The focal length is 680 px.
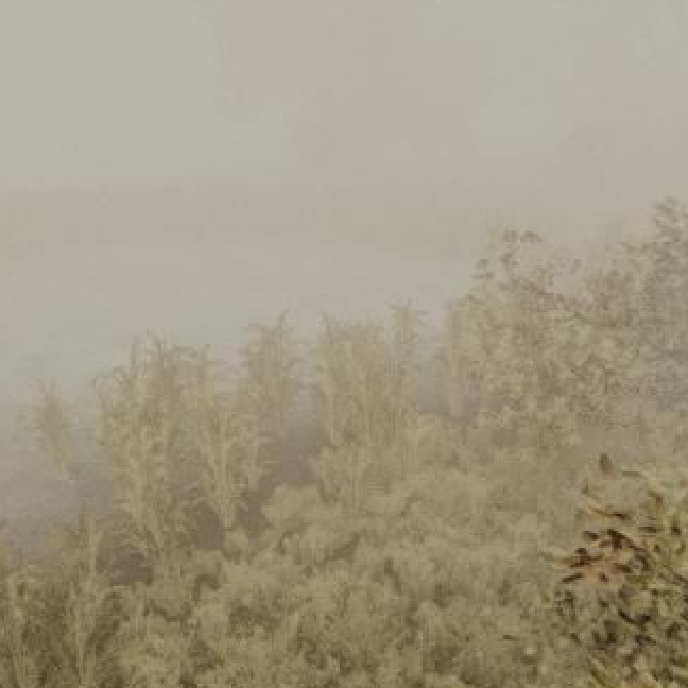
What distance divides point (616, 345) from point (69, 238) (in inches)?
911

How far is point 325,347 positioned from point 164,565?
4.82 metres

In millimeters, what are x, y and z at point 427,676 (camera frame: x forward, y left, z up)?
(6327, -762, -3127)

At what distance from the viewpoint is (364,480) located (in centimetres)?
908

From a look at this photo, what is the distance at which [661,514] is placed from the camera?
4.06 metres

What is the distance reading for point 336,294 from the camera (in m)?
19.3

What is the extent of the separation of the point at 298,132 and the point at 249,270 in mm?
14583

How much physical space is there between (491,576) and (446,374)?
201 inches

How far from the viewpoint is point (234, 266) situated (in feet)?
73.3

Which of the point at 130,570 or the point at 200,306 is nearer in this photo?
the point at 130,570

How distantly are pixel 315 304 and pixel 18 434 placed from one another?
8977mm

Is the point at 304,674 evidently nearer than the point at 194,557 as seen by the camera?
Yes

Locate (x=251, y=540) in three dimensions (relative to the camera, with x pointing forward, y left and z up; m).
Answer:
(8.58, 1.22, -2.54)

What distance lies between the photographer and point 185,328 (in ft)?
54.6

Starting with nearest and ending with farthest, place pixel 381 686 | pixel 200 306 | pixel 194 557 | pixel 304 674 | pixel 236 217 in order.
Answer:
pixel 381 686 < pixel 304 674 < pixel 194 557 < pixel 200 306 < pixel 236 217

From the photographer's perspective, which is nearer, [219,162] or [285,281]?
[285,281]

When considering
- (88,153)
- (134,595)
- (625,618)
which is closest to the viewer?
(625,618)

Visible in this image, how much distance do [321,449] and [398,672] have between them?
5054 millimetres
